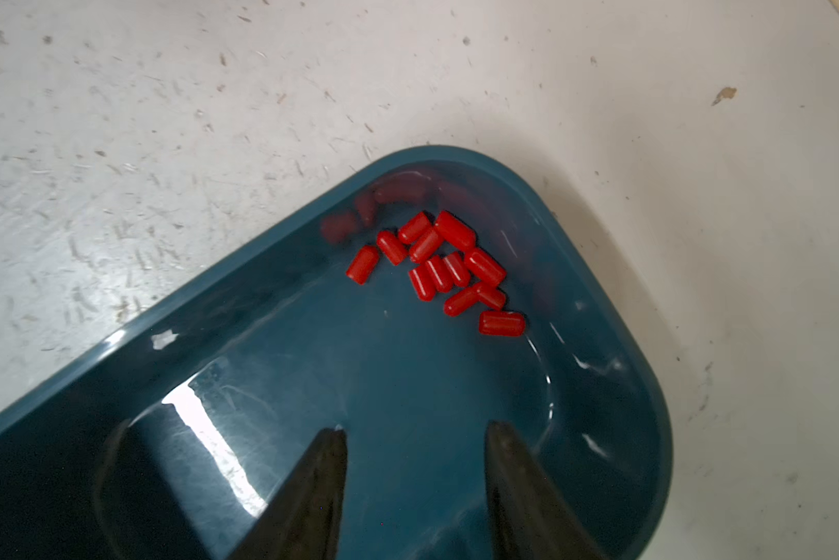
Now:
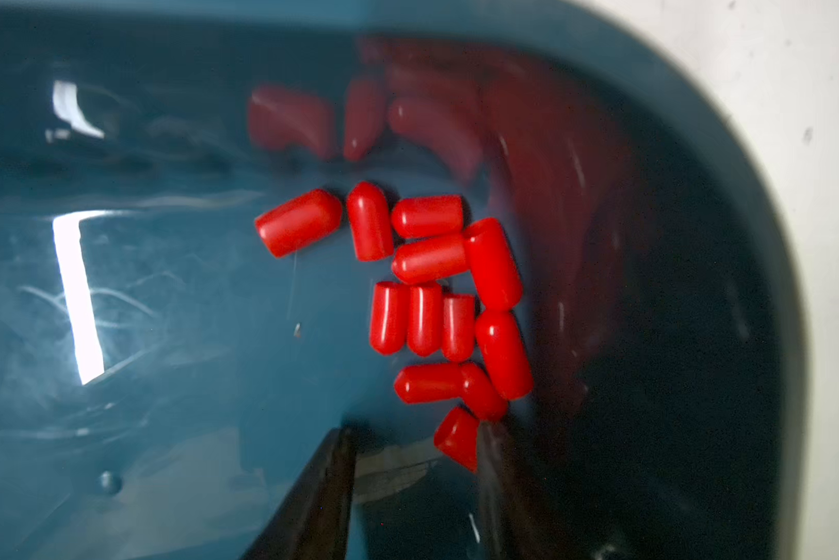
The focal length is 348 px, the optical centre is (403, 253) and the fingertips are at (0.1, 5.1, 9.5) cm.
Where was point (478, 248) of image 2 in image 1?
[441, 227]
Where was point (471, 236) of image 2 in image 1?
[436, 224]
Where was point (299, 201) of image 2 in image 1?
[358, 255]
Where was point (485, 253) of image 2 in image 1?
[446, 227]
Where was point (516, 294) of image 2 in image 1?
[469, 237]
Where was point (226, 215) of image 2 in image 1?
[333, 278]
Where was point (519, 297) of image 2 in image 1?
[476, 237]
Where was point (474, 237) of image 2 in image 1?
[437, 223]
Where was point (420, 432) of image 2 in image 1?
[471, 330]
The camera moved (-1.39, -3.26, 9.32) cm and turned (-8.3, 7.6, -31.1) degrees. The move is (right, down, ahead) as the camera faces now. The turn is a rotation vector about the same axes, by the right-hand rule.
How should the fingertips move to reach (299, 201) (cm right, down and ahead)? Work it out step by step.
Same point in image 1: (358, 255)
Lens distortion: small, but non-square pixels can throw off triangulation
Estimated depth ≈ 8.7 cm
Right of the camera = (x - centre x) * depth / focal length = (299 - 403) * 8.7 / 348 = -2.6 cm
Down from the camera = (y - centre y) * depth / focal length = (201 - 253) * 8.7 / 348 = -1.3 cm
Offset = (right, down, depth) - fingertips = (-2.6, -1.3, 8.7) - (0.1, 5.1, 9.5) = (-2.7, -6.4, -0.8) cm
Would the fingertips close on that exact spot? no
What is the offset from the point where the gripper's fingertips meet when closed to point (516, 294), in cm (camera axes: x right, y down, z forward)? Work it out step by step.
Same point in image 1: (469, 237)
Lens distortion: small
With the camera's turn undone = (469, 237) rotated by (8.3, -7.6, 31.1) degrees = (437, 213)
Parallax in y = 213 - 294 = -81 px
Pixels from centre = 213 - 253 = -40 px
Depth = (focal length * move down - pixels from centre * move ahead) / parallax = (348 * (-3.26) - (-40) * 9.32) / (-81) = (-1134.48 - (-372.8)) / (-81) = -761.68 / (-81) = 9.4 cm
Right of the camera = (x - centre x) * depth / focal length = (516 - 403) * 9.4 / 348 = 3.1 cm
Down from the camera = (y - centre y) * depth / focal length = (294 - 253) * 9.4 / 348 = 1.1 cm
Offset = (right, down, depth) - fingertips = (3.1, 1.1, 9.4) - (0.1, 5.1, 9.5) = (3.0, -4.0, -0.1) cm
Would the fingertips close on that exact spot? no
